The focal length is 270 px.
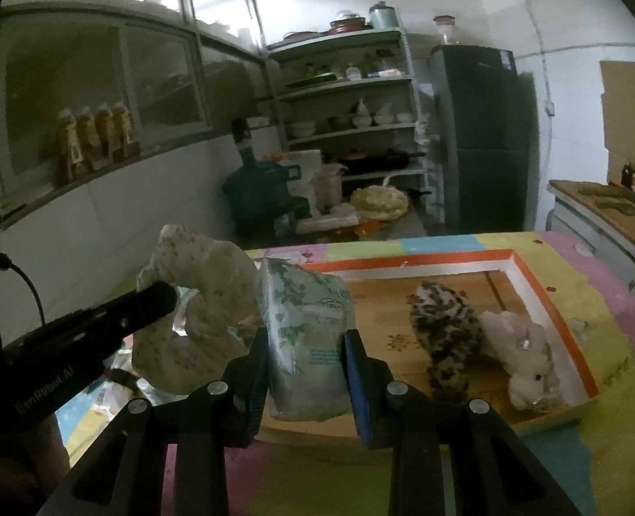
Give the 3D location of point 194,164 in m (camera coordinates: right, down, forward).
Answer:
(-0.454, -0.350, 0.888)

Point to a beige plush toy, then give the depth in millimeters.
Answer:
(523,360), 155 millimeters

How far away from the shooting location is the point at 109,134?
19.58 inches

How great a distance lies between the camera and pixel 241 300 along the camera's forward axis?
0.156 metres

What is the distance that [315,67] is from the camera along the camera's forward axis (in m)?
1.833

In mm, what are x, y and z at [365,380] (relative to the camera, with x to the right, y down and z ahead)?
(16, 42, 85)

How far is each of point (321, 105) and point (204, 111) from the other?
3.680ft

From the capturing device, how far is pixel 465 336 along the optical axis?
17.4 cm

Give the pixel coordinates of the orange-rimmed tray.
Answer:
(549, 308)

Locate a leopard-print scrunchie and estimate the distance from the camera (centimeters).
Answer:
[446, 334], 17.1 centimeters

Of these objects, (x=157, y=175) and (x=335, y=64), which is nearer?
(x=157, y=175)

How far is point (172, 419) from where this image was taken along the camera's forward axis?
6.2 cm

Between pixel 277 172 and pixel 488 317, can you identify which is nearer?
pixel 488 317

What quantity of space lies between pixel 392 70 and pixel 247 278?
2.116 metres

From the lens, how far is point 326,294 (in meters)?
0.130

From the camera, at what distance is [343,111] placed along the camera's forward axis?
1921mm

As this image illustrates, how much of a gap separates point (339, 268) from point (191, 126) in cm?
107.1

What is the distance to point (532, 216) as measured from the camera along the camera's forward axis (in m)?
1.671

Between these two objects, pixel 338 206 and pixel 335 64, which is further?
pixel 335 64

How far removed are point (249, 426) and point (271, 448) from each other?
147mm
